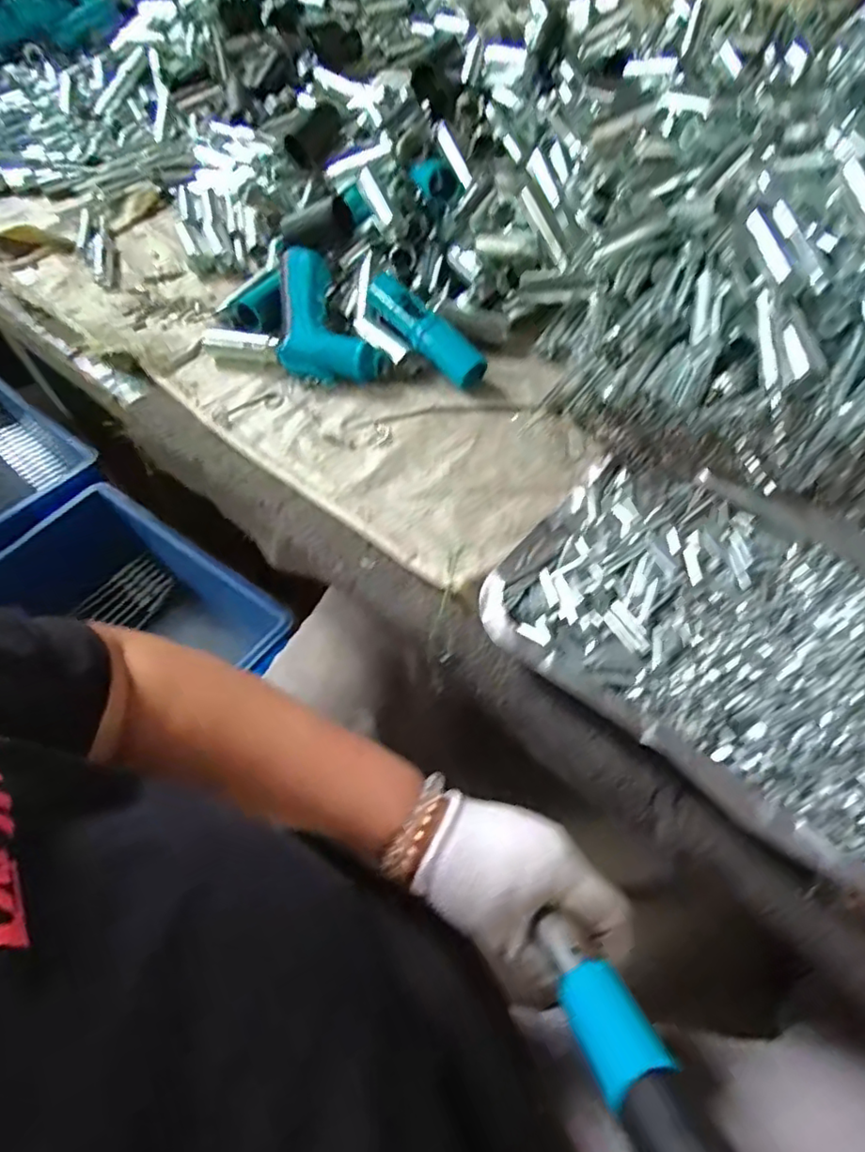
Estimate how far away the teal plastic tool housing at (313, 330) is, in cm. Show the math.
Opposite edges: (288, 249), (370, 382)
Real span ≈ 12.8 cm
Span in pixels = √((370 - 288)² + (382 - 249)²) = 156 px
Focal length ≈ 610 px
Distance from the camera = focal length · real span / span in pixels = 610 · 12.8 / 156 = 50.1 cm
